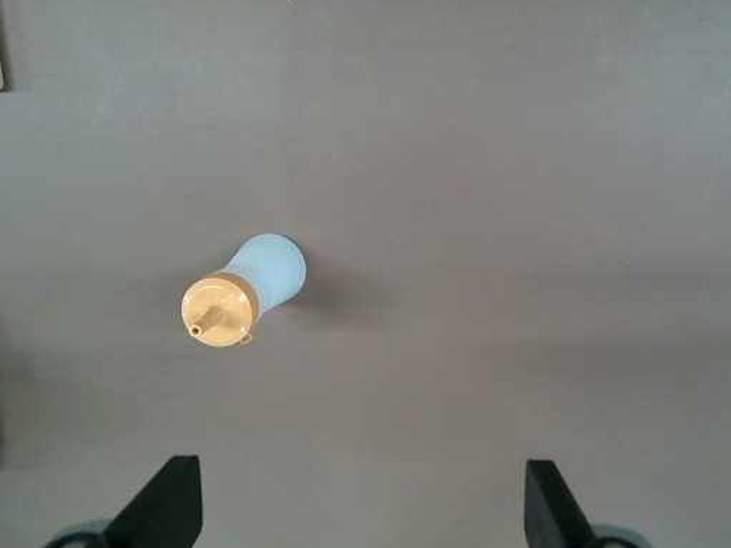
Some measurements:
Question: Determine whether point (266, 491) or point (611, 203) is closer to the camera.
Answer: point (611, 203)

Question: depth of point (541, 437)
Answer: 22.9 inches

Question: I'd like to know the distance between the sauce bottle at (251, 294) and point (522, 289).
Answer: 10.8 inches

